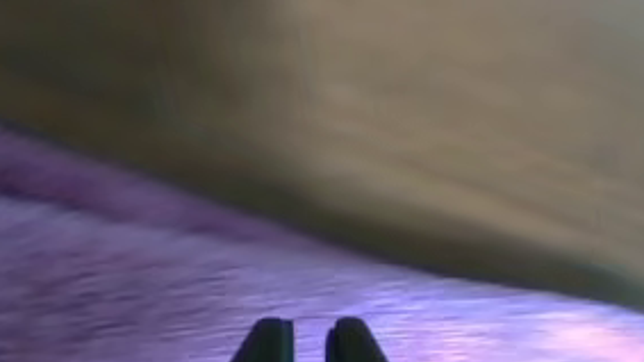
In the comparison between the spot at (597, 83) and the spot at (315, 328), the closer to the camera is the spot at (315, 328).
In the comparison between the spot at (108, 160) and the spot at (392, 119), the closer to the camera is the spot at (108, 160).
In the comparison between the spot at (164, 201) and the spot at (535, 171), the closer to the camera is the spot at (164, 201).
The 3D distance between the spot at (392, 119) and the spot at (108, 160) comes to 0.080 m.
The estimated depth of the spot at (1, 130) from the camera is 0.128 m.
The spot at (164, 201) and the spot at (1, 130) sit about 0.031 m from each other.
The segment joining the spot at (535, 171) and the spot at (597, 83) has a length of 0.050 m.
